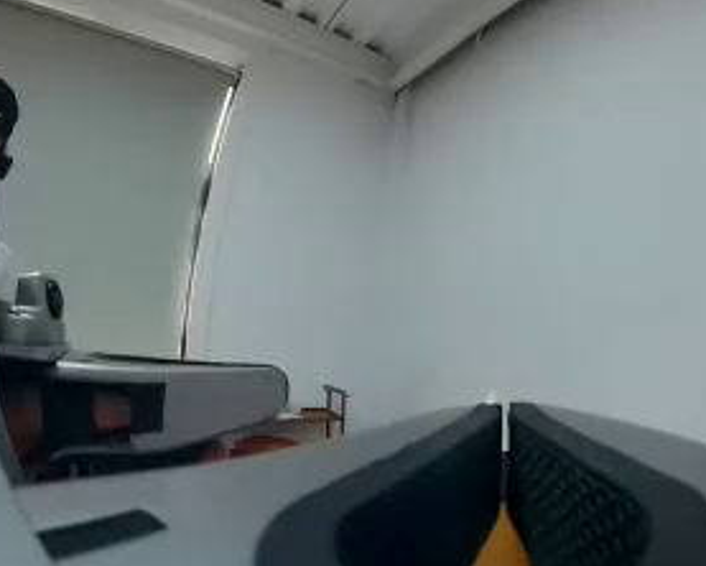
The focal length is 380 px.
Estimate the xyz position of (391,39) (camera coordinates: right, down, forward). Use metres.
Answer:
(0.155, -1.555, 2.204)

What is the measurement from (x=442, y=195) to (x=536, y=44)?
2.995 ft

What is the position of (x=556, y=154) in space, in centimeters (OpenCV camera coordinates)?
(77.0, -49.3, 127.8)

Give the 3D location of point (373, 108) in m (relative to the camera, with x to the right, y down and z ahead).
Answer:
(0.085, -1.149, 2.437)

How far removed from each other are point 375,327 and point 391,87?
1585mm

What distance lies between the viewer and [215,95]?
89.65 inches

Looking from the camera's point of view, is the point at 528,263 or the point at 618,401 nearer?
the point at 618,401

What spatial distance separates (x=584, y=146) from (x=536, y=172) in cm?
24.8

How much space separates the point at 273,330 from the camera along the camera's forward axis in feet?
7.273

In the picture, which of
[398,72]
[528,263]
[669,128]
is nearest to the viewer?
[669,128]

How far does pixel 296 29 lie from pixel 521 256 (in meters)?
1.952

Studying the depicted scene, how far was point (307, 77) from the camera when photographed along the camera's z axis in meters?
2.289

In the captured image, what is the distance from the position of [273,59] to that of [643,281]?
7.673 ft

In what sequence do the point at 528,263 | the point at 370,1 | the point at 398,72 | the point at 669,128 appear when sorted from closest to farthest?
the point at 669,128 < the point at 528,263 < the point at 370,1 < the point at 398,72

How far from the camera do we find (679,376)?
827 millimetres

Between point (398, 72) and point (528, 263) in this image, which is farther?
point (398, 72)

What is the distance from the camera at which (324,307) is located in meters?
2.309

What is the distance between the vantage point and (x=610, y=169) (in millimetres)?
1055

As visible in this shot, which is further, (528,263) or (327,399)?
(327,399)

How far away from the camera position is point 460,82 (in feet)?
6.316

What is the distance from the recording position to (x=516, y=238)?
1456 millimetres

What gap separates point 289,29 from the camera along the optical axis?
2.148 meters

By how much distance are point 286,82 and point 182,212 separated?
0.969 m
